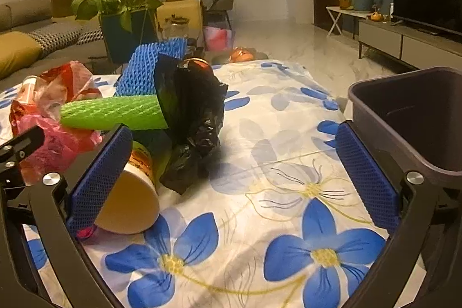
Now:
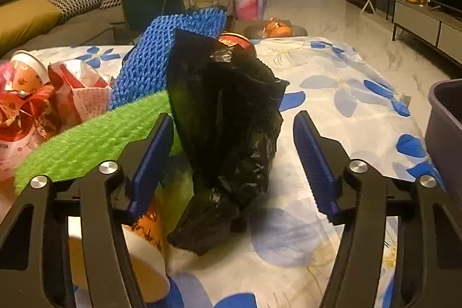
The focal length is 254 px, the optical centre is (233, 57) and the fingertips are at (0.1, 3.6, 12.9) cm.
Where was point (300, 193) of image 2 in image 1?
[240, 154]
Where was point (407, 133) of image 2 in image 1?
[328, 120]
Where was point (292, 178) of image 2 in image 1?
[236, 146]
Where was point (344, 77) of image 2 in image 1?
[283, 86]
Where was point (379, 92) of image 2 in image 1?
[313, 95]
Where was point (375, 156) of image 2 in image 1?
[297, 132]
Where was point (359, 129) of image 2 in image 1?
[288, 117]
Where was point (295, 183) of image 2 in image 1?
[238, 148]
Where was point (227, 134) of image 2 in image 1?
[189, 112]
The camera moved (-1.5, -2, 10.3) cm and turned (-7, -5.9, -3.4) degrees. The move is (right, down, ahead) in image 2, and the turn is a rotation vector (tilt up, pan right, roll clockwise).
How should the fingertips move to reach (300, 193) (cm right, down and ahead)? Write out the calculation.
In image 1: (240, 154)
Lens distortion: too large to triangulate
Estimated depth ≈ 14.0 cm
Right of the camera ≈ 4.2 cm
Down from the camera ≈ 8.6 cm
Offset = (right, down, depth) - fingertips = (4.2, 8.6, 14.0) - (0.1, 3.6, 12.9) = (4.1, 5.0, 1.1) cm
Would closing now pinch that exact spot? no
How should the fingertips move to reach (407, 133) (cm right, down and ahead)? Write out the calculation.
In image 1: (328, 120)
Lens distortion: too large to triangulate
Estimated depth ≈ 19.6 cm
Right of the camera ≈ 16.9 cm
Down from the camera ≈ 7.4 cm
Offset = (right, down, depth) - fingertips = (16.9, 7.4, 19.6) - (0.1, 3.6, 12.9) = (16.8, 3.8, 6.7) cm
Would closing now pinch that exact spot? no
